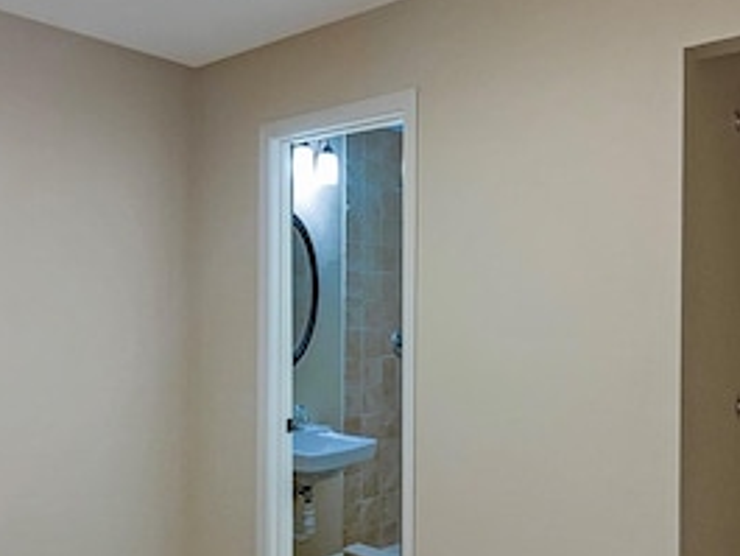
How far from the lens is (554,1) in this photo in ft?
7.47

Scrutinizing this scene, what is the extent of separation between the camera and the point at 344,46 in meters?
2.78

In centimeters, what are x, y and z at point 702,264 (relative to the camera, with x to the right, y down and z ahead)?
(90, -4, 221)

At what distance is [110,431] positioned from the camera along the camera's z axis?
3011 millimetres

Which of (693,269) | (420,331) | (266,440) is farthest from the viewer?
(266,440)

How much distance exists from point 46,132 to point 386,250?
201cm

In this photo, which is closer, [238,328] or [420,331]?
[420,331]

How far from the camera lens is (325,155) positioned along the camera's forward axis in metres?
3.96

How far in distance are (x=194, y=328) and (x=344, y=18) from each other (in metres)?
1.47

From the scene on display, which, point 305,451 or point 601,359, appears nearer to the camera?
point 601,359

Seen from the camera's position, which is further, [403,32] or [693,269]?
[403,32]

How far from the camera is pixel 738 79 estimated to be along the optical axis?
2481mm

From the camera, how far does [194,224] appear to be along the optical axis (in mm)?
3324

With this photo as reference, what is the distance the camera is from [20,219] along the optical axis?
270 cm

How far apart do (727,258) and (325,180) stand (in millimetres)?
2095

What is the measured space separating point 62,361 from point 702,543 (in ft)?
7.29

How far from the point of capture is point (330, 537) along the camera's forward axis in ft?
13.2

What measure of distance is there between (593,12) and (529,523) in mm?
1475

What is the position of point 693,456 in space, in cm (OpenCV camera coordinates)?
(84, 47, 213)

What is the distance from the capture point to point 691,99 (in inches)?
82.6

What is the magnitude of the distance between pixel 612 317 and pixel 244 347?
1.55 meters

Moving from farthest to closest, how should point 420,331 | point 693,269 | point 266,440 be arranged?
point 266,440, point 420,331, point 693,269

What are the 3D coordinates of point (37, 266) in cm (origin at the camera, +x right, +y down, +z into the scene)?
(-126, -4, 276)
